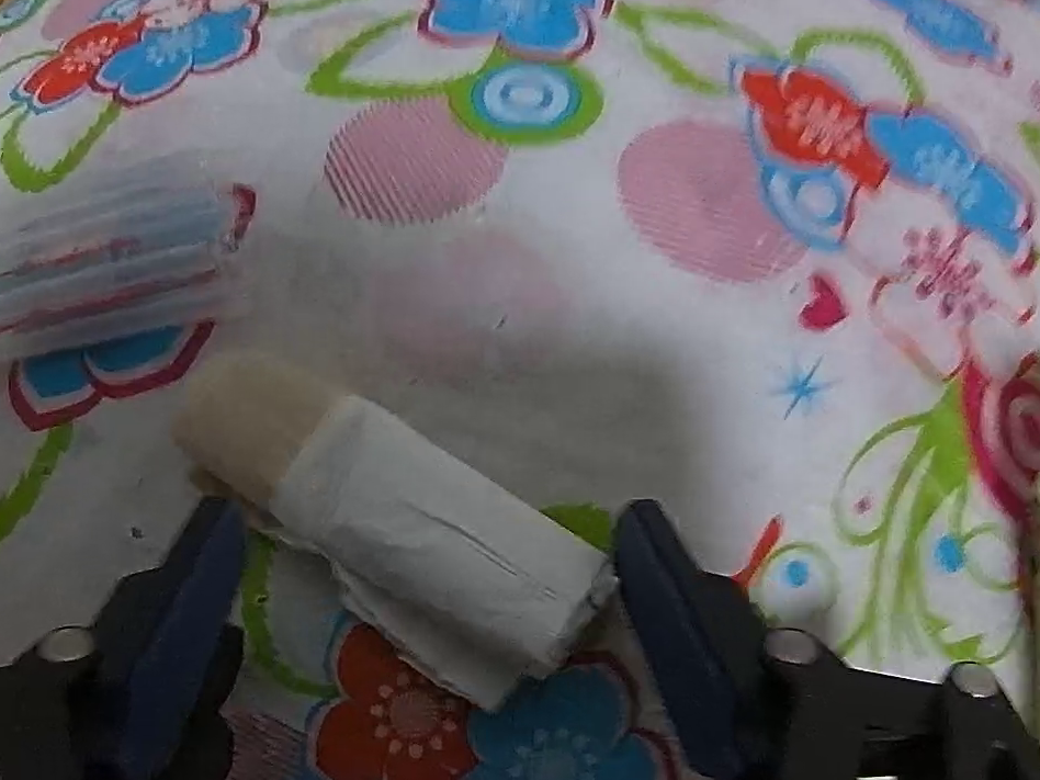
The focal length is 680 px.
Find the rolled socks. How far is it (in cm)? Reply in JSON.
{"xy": [399, 518], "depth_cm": 11.6}
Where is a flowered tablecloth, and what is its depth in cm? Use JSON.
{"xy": [708, 200], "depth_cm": 17.4}
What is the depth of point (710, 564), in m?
0.121
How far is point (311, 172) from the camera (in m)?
0.193
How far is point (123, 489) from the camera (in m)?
0.142
